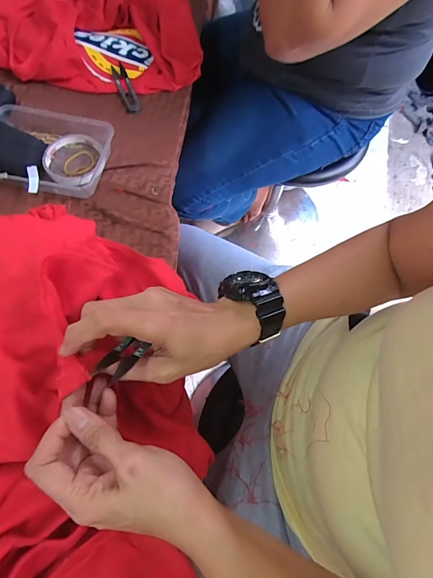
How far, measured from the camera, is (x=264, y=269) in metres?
0.579

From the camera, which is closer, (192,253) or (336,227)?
(192,253)

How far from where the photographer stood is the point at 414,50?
548 mm

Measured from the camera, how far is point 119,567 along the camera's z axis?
312mm

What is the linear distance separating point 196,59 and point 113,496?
59.2 cm

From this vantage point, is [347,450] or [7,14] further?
[7,14]

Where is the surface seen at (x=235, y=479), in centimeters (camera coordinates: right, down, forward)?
(2.4, 25.5, 47.1)

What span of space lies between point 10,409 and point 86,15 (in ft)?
1.983

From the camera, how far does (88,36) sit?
0.543 m

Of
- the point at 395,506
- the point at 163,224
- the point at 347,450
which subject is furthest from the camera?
the point at 163,224

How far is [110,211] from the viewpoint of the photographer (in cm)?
46.7

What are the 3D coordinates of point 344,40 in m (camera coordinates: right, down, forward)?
(0.161, -0.314, 0.435)

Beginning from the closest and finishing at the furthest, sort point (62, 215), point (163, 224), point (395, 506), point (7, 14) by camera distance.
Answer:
point (395, 506), point (62, 215), point (163, 224), point (7, 14)

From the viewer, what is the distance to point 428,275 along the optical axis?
322 millimetres

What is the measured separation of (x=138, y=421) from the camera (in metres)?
0.343

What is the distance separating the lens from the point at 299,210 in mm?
1203

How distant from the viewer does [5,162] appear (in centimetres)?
44.2

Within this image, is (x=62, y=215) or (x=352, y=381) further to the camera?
(x=62, y=215)

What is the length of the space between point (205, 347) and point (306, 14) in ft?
1.300

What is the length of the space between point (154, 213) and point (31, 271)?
17.7cm

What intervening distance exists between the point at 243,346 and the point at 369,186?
1.214 m

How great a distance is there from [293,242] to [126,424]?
96.2 centimetres

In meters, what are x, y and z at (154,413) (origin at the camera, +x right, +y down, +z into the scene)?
(-0.064, 0.126, 0.351)
